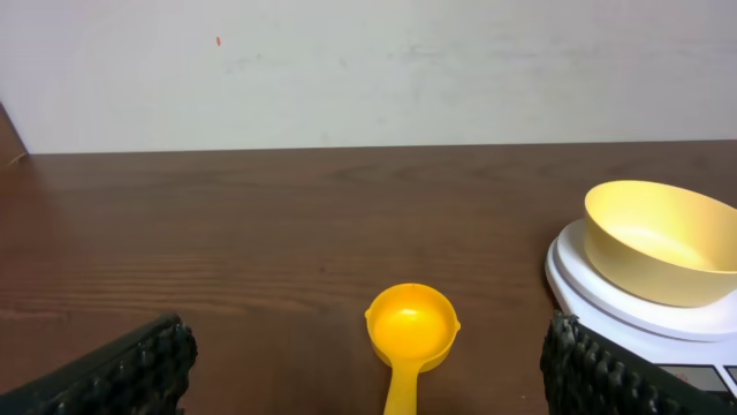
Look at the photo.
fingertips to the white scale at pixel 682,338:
0.281 m
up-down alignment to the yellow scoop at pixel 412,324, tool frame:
down: 0.137 m
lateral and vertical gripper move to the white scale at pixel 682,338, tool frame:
right: 0.219 m, down: 0.125 m
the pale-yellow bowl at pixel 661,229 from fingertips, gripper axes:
right: 0.256 m, down: 0.089 m, forward: 0.214 m
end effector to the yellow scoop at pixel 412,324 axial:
0.150 m
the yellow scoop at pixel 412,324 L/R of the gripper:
right
